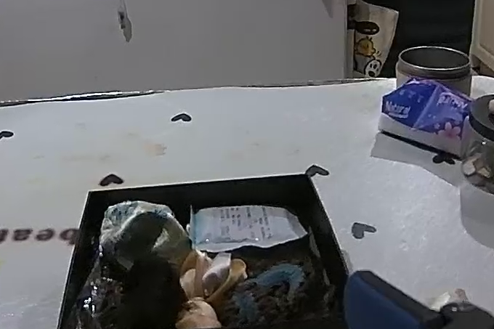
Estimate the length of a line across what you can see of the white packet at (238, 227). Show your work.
True size ≈ 9.7 cm
Endpoints: (189, 231), (300, 223)
Size in pixels = √((300 − 189)² + (231 − 223)²) = 111 px
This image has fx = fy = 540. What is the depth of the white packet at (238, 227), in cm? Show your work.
Distance from the camera = focal length × true size / size in pixels = 540 × 9.7 / 111 = 47.2 cm
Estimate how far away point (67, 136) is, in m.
0.75
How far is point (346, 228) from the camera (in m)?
0.51
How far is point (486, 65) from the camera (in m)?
2.54
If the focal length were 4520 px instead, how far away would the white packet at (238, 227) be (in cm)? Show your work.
Distance from the camera = focal length × true size / size in pixels = 4520 × 9.7 / 111 = 395.0 cm
